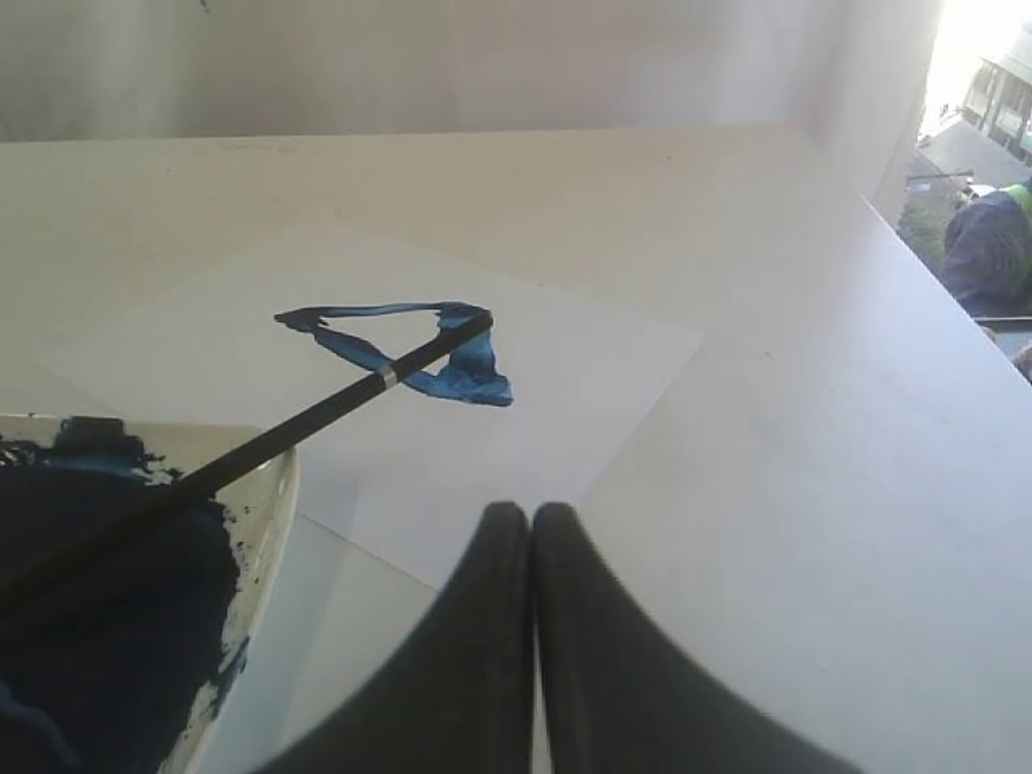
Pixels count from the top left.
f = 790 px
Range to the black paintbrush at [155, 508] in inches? About 12.0 inches
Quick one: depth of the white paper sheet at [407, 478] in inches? About 14.2 inches
